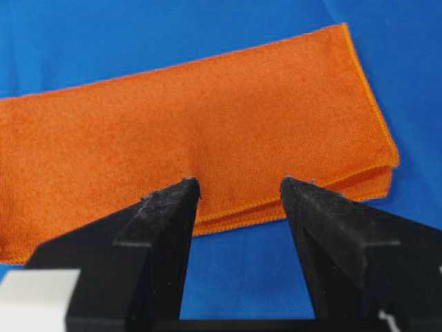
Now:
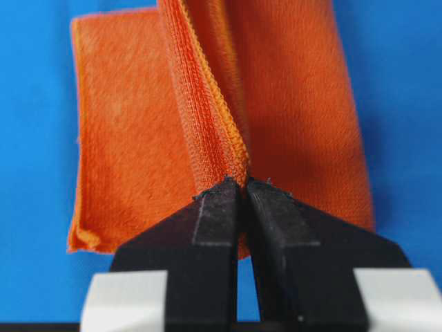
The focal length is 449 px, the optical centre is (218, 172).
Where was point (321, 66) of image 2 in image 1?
[200, 120]
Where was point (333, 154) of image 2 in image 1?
[208, 171]
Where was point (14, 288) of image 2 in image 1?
out of view
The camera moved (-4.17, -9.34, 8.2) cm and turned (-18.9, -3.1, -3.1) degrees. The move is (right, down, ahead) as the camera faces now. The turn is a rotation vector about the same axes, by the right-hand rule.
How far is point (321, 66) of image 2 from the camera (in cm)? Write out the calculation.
Match in image 1: (200, 120)
Lens distortion: small
Corrected for the turn = (200, 120) rotated by (18.9, 3.1, 3.1) degrees = (231, -42)
Parallax in y = -42 - 66 = -108 px
Pixels from centre = -42 - 172 = -214 px
Depth = (focal length · move down - pixels from centre · move ahead) / parallax = (449 · (-9.34) - (-214) · 8.2) / (-108) = (-4193.66 - (-1754.8)) / (-108) = -2438.86 / (-108) = 22.6 cm
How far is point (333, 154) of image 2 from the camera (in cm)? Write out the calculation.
Match in image 1: (208, 171)
Lens distortion: small
Corrected for the turn = (208, 171) rotated by (18.9, 3.1, 3.1) degrees = (237, 17)
Parallax in y = 17 - 154 = -137 px
Pixels from centre = 17 - 172 = -155 px
Depth = (focal length · move down - pixels from centre · move ahead) / parallax = (449 · (-9.34) - (-155) · 8.2) / (-137) = (-4193.66 - (-1271)) / (-137) = -2922.66 / (-137) = 21.3 cm
